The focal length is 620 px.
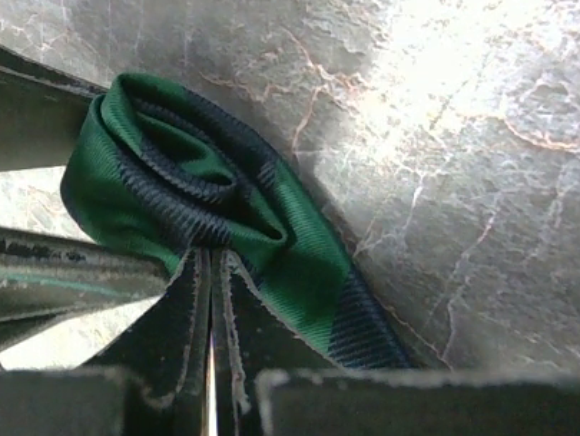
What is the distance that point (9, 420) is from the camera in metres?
0.031

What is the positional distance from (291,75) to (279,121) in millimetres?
11

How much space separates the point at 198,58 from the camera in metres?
0.154

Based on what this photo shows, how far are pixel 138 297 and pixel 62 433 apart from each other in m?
0.114

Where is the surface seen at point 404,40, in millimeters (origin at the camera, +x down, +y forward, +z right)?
(-34, 120, 22)

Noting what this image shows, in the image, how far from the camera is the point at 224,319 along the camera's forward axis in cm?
9.8

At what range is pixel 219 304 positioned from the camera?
10.5cm

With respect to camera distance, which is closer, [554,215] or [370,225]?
[554,215]

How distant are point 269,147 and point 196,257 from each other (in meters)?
0.032

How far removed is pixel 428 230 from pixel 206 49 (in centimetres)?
7.0

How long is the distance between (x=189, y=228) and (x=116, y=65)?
0.221 feet

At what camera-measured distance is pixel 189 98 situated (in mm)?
144

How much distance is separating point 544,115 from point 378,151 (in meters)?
0.033

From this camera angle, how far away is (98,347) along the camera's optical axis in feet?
0.747

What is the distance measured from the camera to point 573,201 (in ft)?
0.362

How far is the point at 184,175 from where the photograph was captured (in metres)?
0.136

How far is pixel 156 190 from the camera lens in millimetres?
134

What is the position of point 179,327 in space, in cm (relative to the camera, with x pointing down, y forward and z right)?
(1.6, 9.3, -1.7)

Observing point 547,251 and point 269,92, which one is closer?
point 547,251

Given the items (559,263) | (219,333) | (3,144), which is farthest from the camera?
(3,144)

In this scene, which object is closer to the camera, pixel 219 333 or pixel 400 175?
pixel 219 333

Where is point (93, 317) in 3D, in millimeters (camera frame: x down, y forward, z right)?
(37, 223, -72)

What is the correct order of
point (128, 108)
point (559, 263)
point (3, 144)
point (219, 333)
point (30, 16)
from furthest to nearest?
point (30, 16) > point (3, 144) > point (128, 108) > point (559, 263) > point (219, 333)
